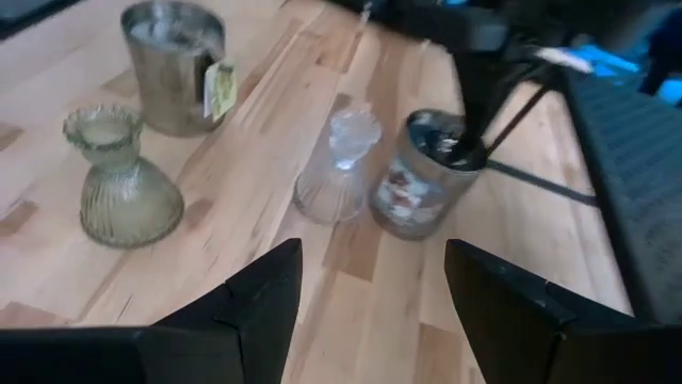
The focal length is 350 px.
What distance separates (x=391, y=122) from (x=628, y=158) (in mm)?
240

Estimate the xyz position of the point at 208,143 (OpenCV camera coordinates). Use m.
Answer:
(-0.132, -0.048, 0.328)

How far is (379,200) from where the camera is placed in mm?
314

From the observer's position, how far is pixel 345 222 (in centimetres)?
31.6

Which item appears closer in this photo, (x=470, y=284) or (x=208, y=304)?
(x=208, y=304)

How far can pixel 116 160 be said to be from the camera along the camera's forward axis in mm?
205

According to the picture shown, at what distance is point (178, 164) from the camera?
0.305 m

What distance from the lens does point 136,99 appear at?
33.6 cm

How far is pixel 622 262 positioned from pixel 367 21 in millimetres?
511

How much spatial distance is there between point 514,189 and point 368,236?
0.683 feet

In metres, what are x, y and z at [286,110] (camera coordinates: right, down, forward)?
(-0.067, -0.093, 0.386)

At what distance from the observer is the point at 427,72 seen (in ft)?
1.702

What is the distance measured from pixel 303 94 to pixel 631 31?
0.305 metres

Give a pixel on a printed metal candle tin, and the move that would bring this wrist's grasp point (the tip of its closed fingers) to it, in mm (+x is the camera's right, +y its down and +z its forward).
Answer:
(425,175), offset (52, -32, 157)

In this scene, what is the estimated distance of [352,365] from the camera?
24.3 cm

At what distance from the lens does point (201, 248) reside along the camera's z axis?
0.265 meters

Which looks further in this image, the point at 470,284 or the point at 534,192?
the point at 534,192

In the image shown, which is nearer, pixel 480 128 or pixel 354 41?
pixel 480 128
